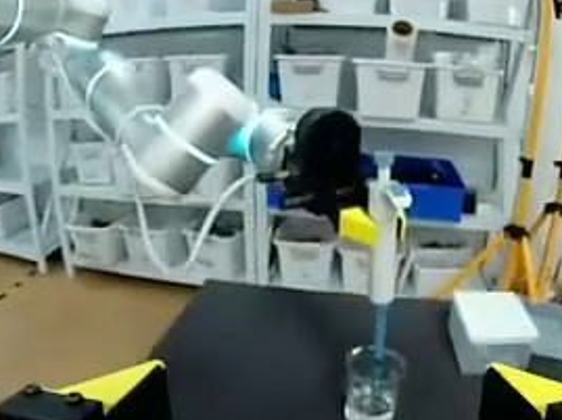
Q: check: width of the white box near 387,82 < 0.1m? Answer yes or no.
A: no
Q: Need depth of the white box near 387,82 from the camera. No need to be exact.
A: 1.7m
